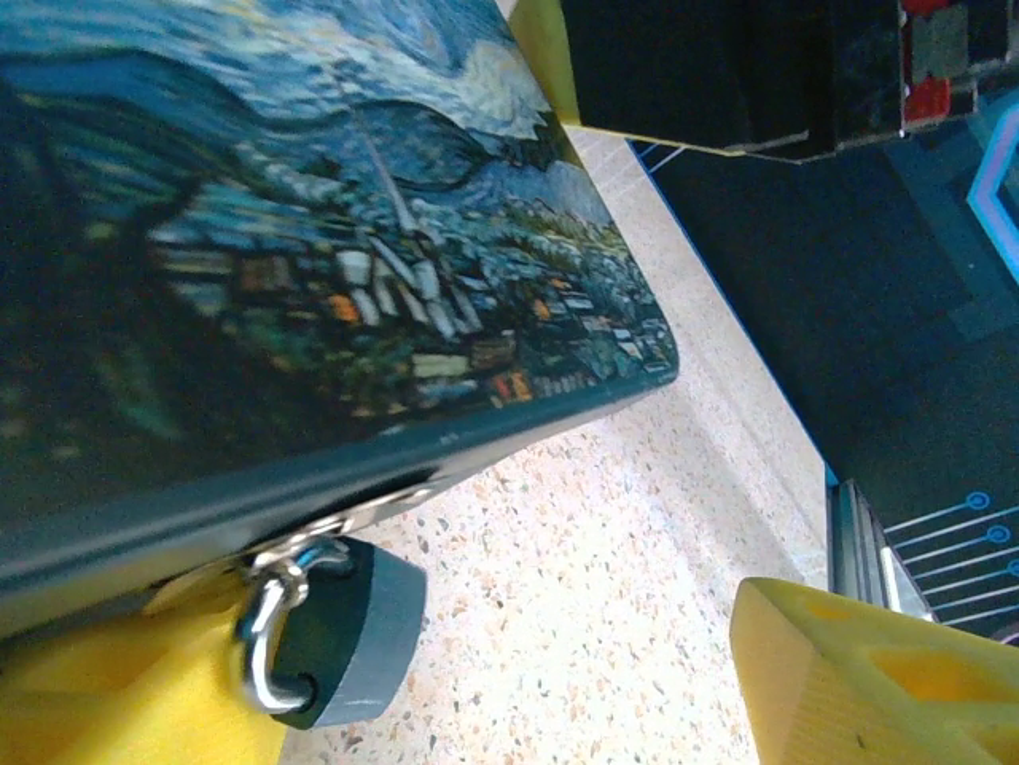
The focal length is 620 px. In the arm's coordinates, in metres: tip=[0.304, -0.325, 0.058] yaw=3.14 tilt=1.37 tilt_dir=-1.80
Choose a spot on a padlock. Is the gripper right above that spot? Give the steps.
Padlock: at (347, 631)
Where the gripper would land: (331, 684)
Gap right in the picture: about -0.020 m (measured parallel to the ground, though from here the point appears right of the landing spot)
Gap up in the picture: about -0.006 m (measured parallel to the ground, though from here the point appears above the landing spot)
Picture right, in the arm's axes = (cos(yaw), sin(yaw)) = (cos(3.14), sin(3.14)) = (-1.000, 0.002)
Picture up, in the arm's axes = (-sin(yaw), cos(yaw)) = (-0.002, -1.000)
Move = gap right * picture right + gap up * picture up = -0.020 * (-1.000, 0.002) + (-0.006) * (-0.002, -1.000) = (0.020, 0.006) m
Target = tip + move = (0.304, -0.325) + (0.020, 0.006) = (0.324, -0.319) m
Length of the move = sqrt(0.020^2 + 0.006^2) = 0.021 m
Lined up (within 0.02 m)? 0.021 >= 0.02, so no
